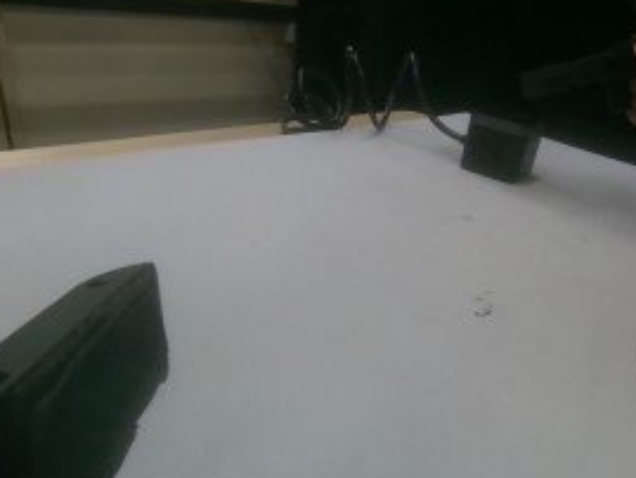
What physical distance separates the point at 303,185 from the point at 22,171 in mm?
201

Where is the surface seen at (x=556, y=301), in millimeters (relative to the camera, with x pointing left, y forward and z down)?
(-141, 291, 37)

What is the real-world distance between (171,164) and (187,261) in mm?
157

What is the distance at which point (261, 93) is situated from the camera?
6.158 feet

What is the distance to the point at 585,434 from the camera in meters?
0.20

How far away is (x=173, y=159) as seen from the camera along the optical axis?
431mm

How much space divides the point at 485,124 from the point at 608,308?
23.2cm

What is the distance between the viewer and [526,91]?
0.43m

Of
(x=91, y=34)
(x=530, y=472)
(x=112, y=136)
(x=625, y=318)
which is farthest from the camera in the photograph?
(x=112, y=136)

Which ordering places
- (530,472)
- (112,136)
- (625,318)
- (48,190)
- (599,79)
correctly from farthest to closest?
(112,136), (599,79), (48,190), (625,318), (530,472)

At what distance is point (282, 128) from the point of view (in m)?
0.58

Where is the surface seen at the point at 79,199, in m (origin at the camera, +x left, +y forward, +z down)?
(0.155, 0.344, -0.025)

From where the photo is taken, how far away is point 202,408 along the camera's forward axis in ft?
0.64

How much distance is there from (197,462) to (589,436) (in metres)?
0.15

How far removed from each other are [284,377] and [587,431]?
0.13 meters

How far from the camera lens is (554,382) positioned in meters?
0.23

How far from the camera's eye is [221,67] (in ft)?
5.70

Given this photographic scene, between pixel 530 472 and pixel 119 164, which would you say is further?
pixel 119 164

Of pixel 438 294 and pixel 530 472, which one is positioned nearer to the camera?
pixel 530 472

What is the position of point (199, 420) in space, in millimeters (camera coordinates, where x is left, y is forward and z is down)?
(43, 191, 67)

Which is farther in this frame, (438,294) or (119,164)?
(119,164)

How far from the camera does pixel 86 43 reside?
143.7 centimetres

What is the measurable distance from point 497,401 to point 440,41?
88.6 centimetres
